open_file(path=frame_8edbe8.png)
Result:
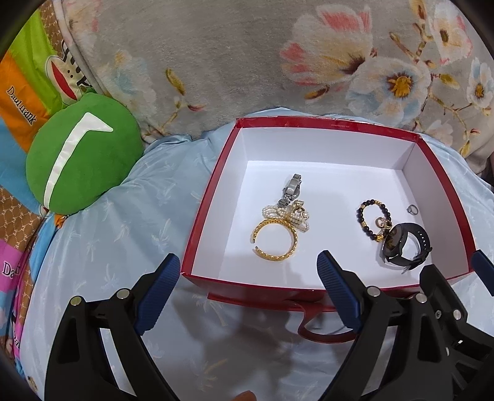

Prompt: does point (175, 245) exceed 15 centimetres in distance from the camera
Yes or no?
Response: yes

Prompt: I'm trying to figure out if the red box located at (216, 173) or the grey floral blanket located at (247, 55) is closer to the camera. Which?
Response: red box

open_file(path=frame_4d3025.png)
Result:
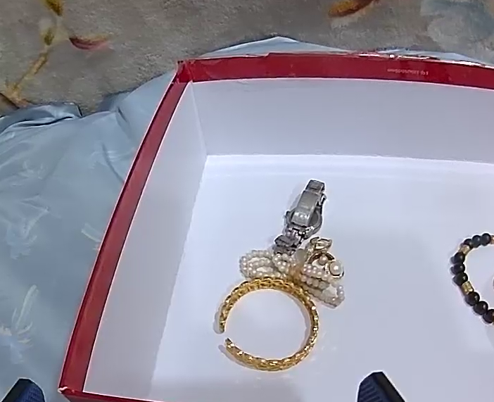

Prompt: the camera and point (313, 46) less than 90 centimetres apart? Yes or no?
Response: yes

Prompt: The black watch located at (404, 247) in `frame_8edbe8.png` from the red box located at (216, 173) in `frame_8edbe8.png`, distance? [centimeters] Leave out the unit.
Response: 24.7

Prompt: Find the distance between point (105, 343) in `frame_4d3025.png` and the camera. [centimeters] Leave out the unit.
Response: 17.0

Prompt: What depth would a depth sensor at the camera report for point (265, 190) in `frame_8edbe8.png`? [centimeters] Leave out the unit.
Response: 29.7

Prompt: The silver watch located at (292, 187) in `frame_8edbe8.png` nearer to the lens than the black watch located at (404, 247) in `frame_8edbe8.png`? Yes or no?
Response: no

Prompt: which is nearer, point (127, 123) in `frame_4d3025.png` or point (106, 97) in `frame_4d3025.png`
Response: point (127, 123) in `frame_4d3025.png`

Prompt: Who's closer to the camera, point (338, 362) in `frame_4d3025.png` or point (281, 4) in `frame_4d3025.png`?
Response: point (338, 362) in `frame_4d3025.png`

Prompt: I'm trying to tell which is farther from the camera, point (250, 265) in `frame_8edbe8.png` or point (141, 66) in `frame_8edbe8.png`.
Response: point (141, 66) in `frame_8edbe8.png`

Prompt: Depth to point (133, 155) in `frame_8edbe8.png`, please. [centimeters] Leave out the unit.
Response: 42.4

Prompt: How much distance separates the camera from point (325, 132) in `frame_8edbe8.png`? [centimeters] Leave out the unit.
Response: 27.0

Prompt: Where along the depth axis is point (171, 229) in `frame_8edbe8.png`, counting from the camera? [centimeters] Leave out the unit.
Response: 28.0

